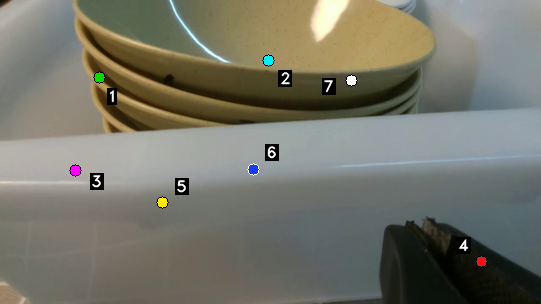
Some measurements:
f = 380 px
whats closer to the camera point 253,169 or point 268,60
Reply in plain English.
Going with point 253,169.

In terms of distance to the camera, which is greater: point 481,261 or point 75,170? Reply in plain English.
I'd go with point 75,170.

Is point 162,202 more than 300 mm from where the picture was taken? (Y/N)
N.

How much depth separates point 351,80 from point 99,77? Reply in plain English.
My estimate is 30 mm.

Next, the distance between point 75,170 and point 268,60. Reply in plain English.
225 mm or so.

